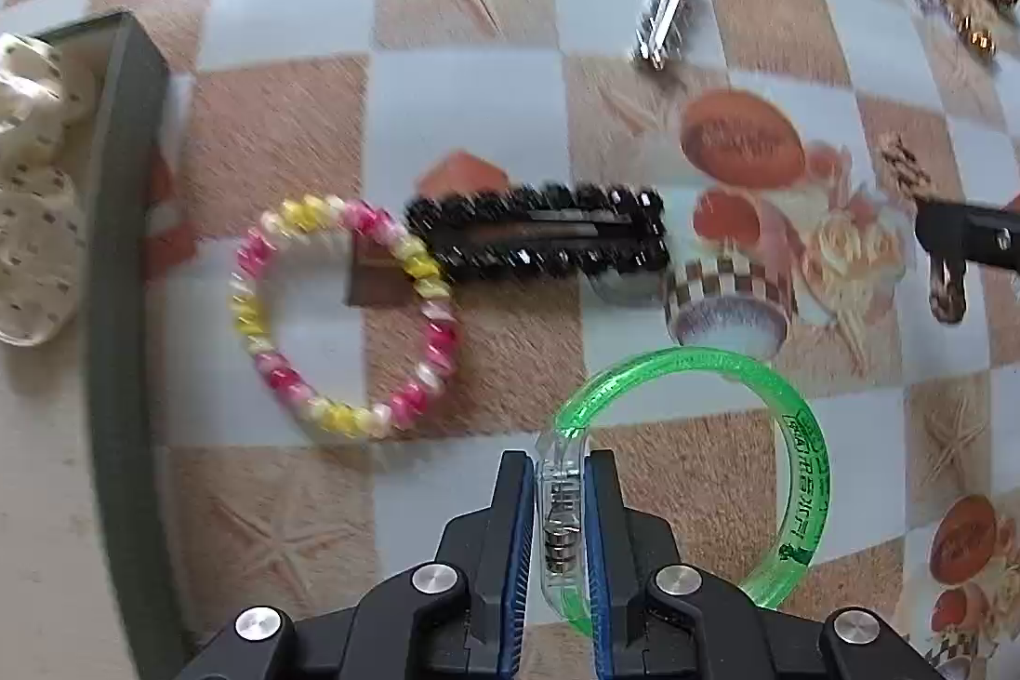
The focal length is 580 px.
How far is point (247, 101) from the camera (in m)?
0.16
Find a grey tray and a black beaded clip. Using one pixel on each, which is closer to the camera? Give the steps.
Grey tray: pixel (130, 205), depth ≈ 13.8 cm
Black beaded clip: pixel (540, 237), depth ≈ 17.1 cm
Compare the depths: 13.8 < 17.1
Closer to the camera: grey tray
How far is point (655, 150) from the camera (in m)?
0.19
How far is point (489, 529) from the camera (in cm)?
8.7
